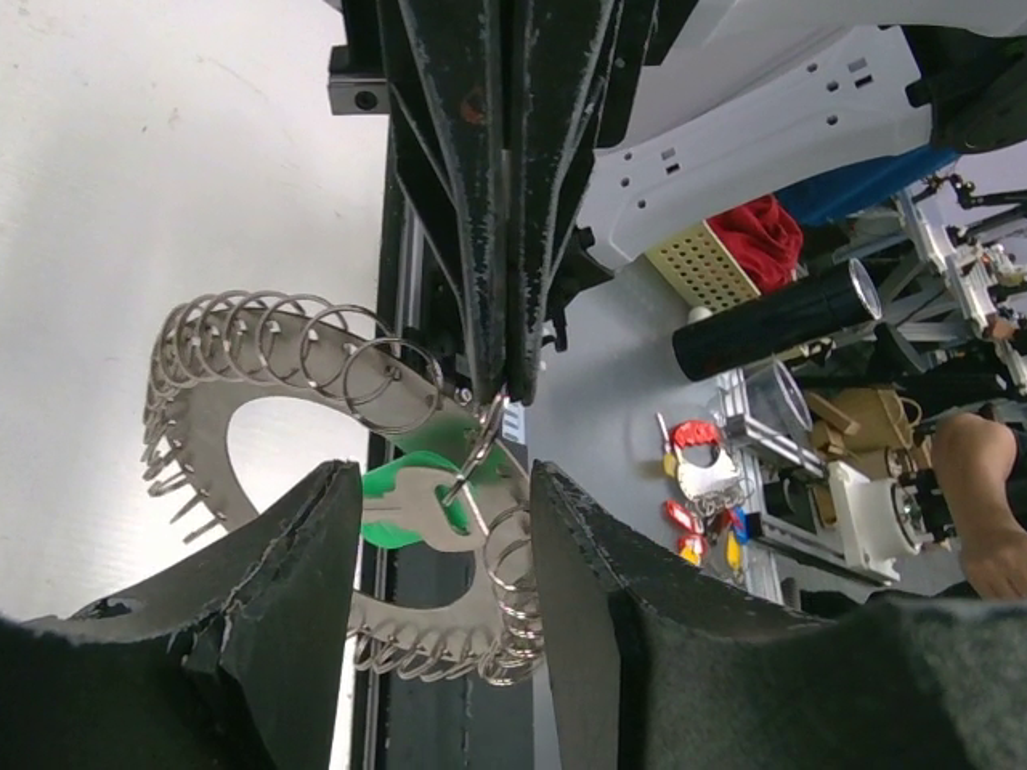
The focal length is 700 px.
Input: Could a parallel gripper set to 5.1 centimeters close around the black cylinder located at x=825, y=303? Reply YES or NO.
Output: NO
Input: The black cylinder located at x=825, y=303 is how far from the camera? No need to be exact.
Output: ~72 centimeters
